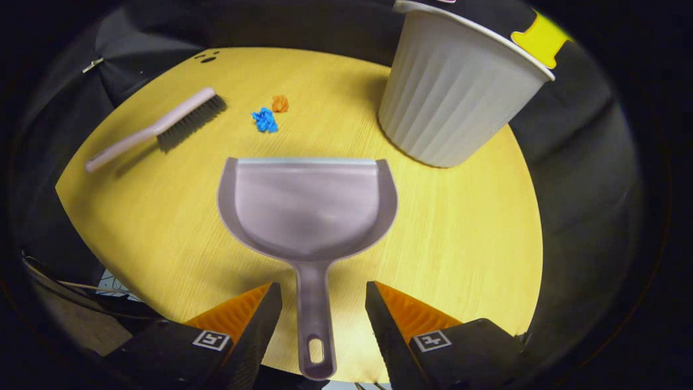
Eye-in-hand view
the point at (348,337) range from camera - 16.2 centimetres
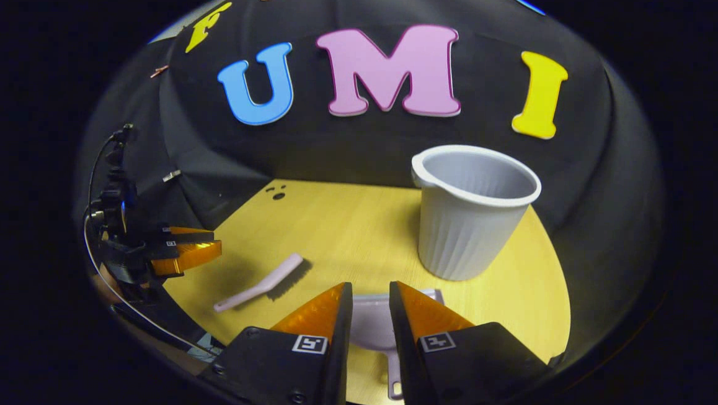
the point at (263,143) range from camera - 69.4 centimetres
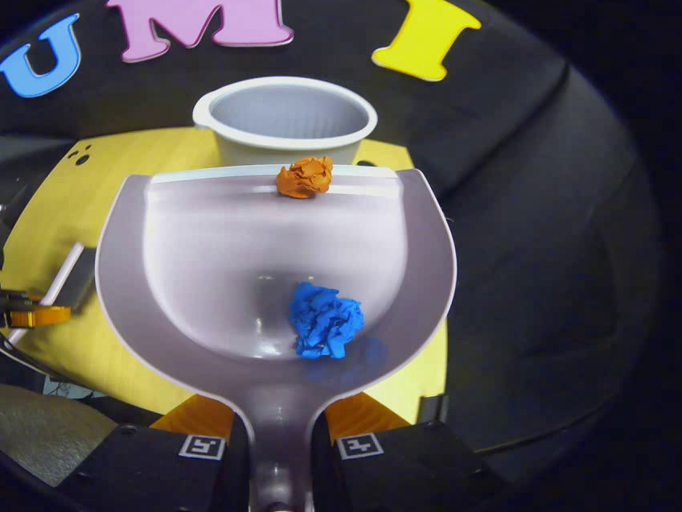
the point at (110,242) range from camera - 10.8 centimetres
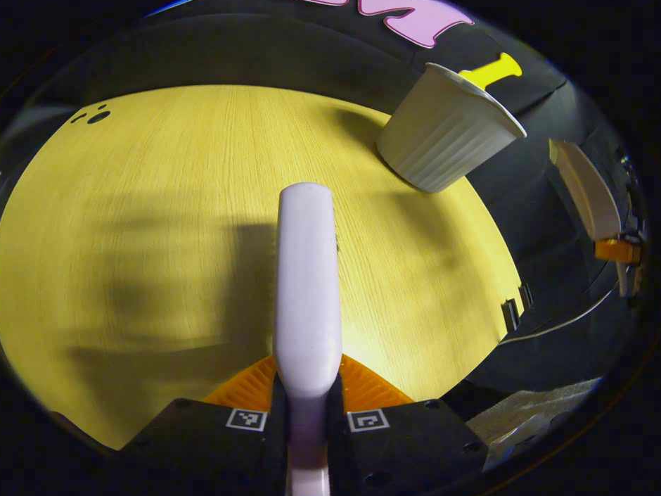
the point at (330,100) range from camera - 41.8 centimetres
